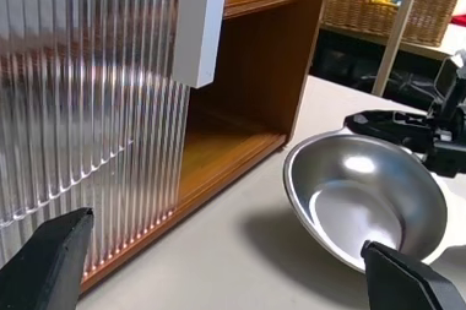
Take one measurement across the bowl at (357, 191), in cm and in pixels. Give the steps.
Real size: about 13.7 cm
Edges: (301, 143), (436, 259)
Size in pixels = sqrt((436 - 301)^2 + (259 - 143)^2) = 178 px
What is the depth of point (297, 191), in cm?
39.0
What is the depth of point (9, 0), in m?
0.188
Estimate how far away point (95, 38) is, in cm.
23.4
